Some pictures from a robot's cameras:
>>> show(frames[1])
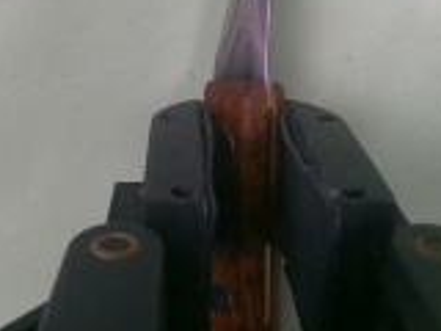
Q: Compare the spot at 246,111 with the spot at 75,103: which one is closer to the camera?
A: the spot at 246,111
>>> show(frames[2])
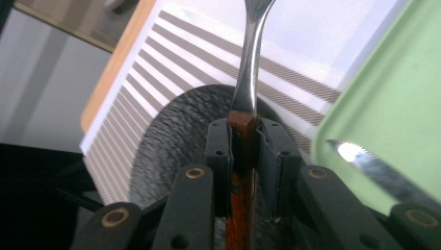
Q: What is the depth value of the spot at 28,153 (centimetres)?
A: ~103.7 centimeters
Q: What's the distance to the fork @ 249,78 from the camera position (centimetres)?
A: ~10.5 centimeters
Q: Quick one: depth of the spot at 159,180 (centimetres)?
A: ~26.1 centimeters
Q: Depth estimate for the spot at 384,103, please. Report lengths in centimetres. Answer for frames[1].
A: ~11.3 centimeters
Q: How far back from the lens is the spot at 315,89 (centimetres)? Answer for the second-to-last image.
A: ~10.8 centimeters
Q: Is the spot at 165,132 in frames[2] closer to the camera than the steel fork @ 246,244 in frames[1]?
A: no
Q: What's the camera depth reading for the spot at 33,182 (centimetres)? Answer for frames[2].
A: ~95.0 centimeters
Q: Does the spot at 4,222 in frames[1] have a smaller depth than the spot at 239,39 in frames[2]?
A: yes
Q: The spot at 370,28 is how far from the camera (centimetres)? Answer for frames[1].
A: ~11.2 centimeters
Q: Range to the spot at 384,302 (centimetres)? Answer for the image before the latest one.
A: ~7.6 centimeters
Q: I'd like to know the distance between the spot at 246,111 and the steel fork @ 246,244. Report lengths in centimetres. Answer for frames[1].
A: ~2.1 centimeters
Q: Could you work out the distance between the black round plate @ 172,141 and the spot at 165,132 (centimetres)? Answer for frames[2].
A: ~1.4 centimeters
